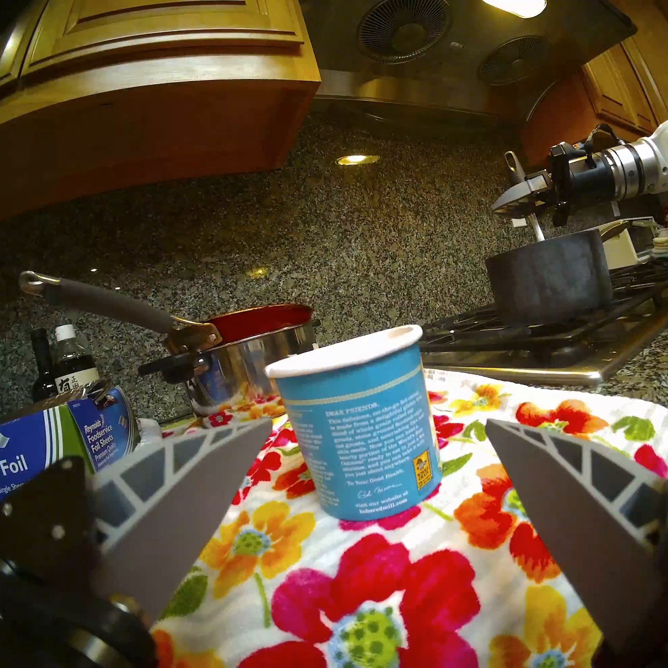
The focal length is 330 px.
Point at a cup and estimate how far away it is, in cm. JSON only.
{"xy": [362, 420], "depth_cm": 14.5}
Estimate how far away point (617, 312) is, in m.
0.326
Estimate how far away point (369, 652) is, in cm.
8.6
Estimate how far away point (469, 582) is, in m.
0.104
